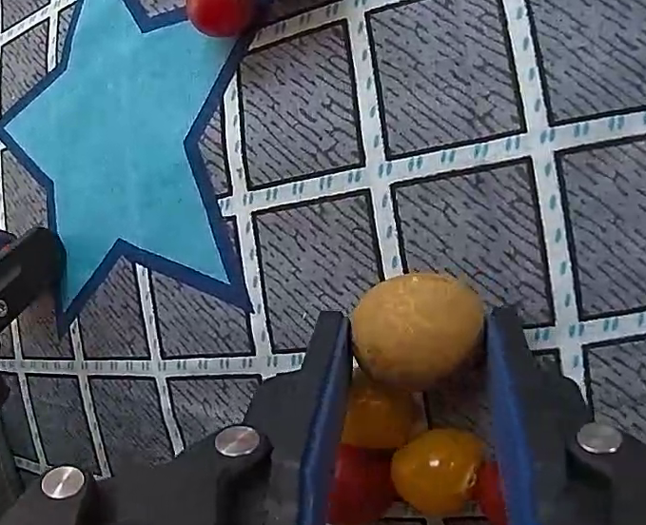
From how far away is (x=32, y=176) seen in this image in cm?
19.6

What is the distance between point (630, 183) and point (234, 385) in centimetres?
11.5

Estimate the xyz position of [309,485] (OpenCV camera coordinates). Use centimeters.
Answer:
(-0.3, 3.0, 7.6)

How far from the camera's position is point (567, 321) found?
0.393ft

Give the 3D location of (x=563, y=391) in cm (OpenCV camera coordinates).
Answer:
(3.8, 2.2, 8.7)

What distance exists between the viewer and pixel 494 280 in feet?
0.420

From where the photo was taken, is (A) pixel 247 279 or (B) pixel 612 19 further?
(A) pixel 247 279

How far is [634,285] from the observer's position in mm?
113

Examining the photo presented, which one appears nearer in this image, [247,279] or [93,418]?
[247,279]

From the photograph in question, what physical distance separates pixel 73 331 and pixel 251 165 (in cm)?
9.4

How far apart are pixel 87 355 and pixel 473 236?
13.6cm

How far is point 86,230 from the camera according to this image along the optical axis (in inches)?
7.23

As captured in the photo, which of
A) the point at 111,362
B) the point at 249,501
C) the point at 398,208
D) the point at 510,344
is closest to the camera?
the point at 249,501

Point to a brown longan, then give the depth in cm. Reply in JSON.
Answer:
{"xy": [418, 328], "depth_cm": 11.3}

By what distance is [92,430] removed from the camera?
19.2 cm

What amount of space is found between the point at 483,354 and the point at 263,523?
7.3cm

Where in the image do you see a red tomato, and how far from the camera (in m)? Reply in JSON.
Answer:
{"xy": [219, 1], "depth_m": 0.136}

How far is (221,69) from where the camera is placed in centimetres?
15.5

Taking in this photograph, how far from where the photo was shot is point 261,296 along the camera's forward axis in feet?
0.508
